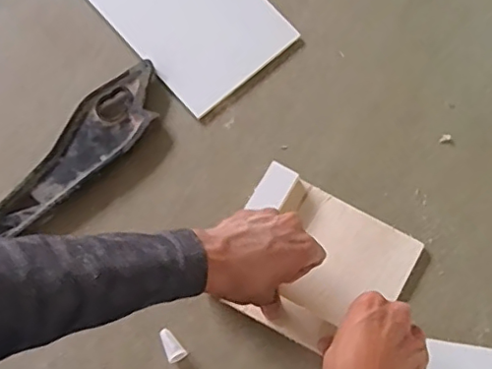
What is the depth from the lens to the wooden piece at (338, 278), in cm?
56.2
